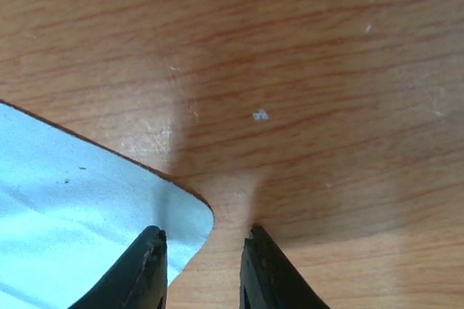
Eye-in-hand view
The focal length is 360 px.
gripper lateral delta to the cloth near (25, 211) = 5.4 cm to the left
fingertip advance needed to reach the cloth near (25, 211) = 1.1 cm
